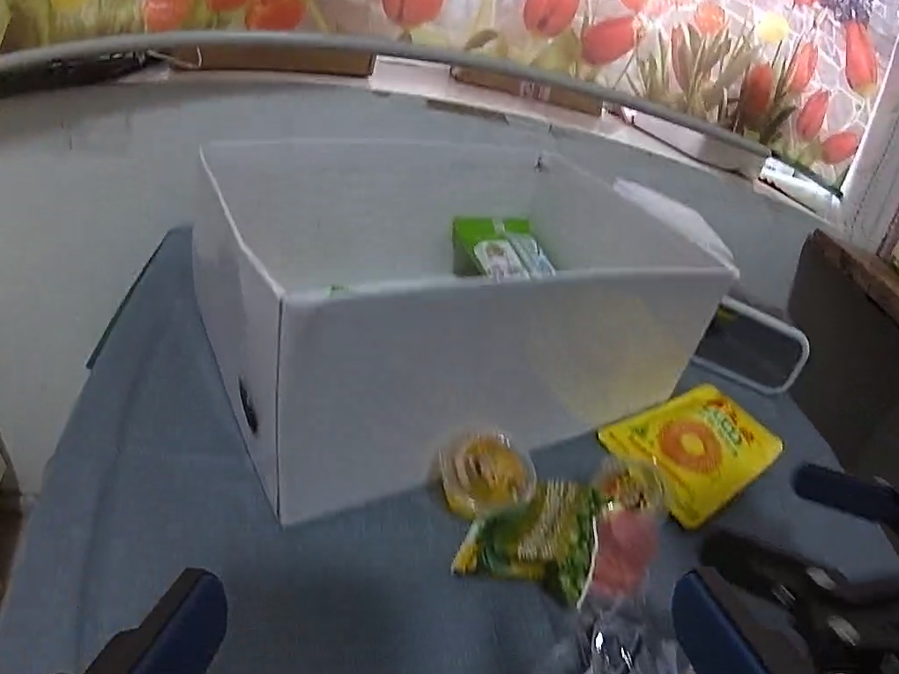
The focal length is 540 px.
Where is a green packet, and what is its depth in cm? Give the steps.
Pixel: (544, 543)
Edges: (483, 519), (596, 550)
Size in the image = √((596 − 483)² + (550 − 519)²) = 117 px
Actual size ≈ 5.5 cm
Depth = focal length × actual size ÷ size in the image = 540 × 5.5 ÷ 117 = 25.4 cm
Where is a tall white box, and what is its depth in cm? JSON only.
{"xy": [353, 351], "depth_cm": 19.0}
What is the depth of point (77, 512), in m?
0.211
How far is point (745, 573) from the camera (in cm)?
15.4
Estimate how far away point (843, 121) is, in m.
0.587
